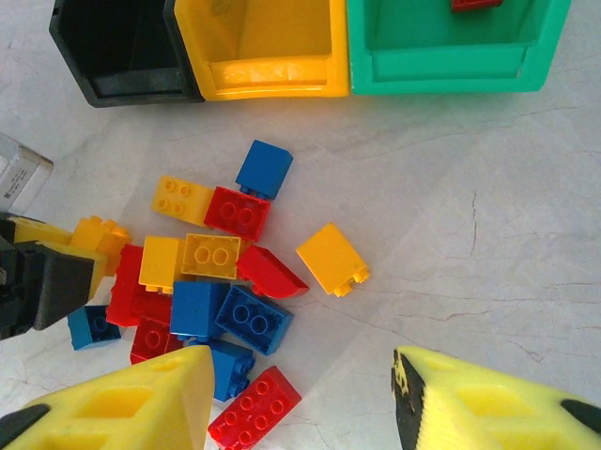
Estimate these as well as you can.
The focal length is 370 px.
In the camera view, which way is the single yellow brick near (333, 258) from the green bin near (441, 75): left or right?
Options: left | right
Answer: left
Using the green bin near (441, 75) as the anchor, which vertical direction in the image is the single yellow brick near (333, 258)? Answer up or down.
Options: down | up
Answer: down
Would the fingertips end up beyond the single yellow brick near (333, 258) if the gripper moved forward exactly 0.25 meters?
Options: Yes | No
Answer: Yes
